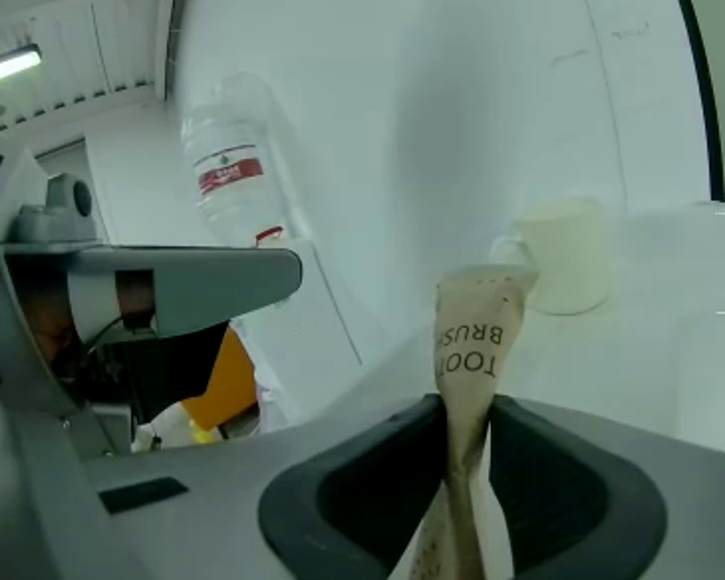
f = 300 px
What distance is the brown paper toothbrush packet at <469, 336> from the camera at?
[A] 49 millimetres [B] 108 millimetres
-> B
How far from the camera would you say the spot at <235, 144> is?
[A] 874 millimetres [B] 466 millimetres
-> A
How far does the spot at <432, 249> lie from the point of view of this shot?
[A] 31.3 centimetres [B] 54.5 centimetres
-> B
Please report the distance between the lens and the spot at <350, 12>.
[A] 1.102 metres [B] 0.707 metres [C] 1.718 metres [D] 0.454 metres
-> D
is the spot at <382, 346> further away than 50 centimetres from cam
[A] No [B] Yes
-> B
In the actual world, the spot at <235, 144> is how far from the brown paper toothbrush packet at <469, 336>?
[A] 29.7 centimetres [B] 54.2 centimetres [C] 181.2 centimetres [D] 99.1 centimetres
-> D
